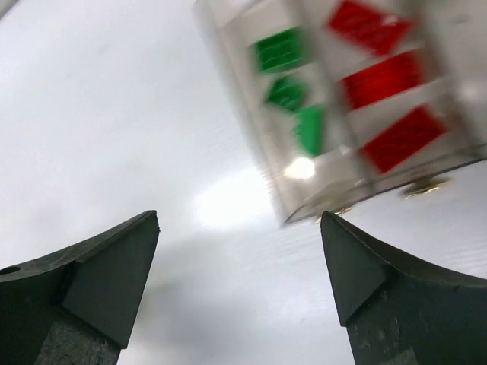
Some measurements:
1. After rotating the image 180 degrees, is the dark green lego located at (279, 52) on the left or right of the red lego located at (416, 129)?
right
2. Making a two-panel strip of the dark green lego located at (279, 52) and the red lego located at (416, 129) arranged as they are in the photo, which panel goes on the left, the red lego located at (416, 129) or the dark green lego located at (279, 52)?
the dark green lego
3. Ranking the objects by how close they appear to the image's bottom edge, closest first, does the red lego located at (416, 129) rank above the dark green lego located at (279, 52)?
yes
